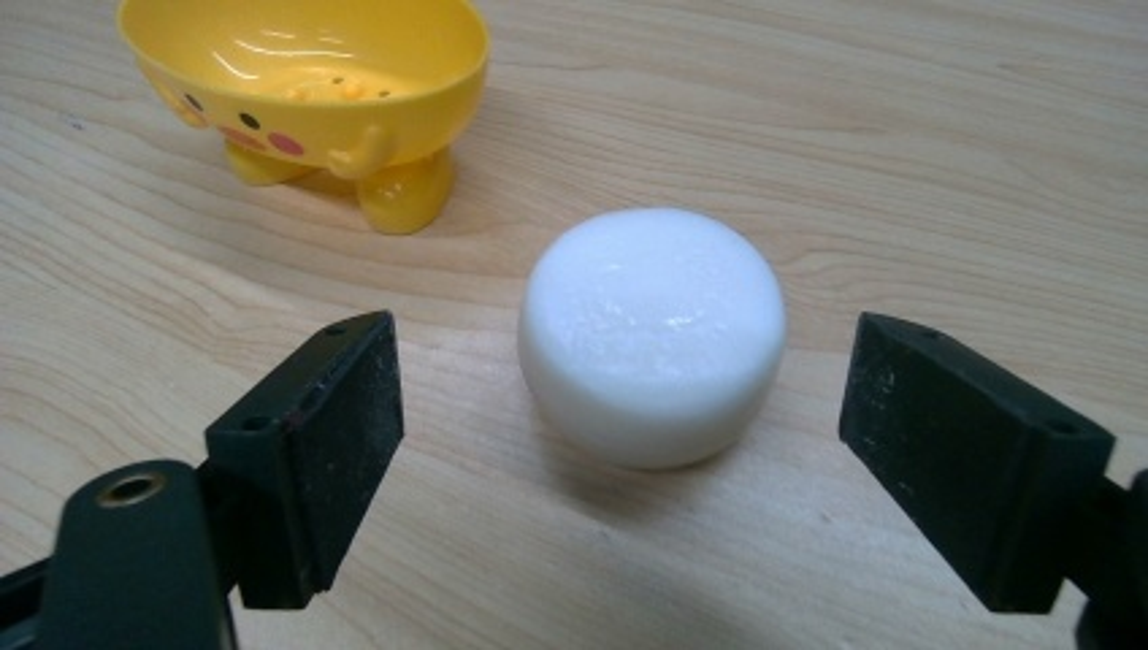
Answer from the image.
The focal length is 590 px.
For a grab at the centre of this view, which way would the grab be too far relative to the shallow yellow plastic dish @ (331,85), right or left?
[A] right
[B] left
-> [A] right
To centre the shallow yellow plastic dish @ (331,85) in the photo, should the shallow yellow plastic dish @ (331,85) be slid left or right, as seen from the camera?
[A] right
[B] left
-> [A] right
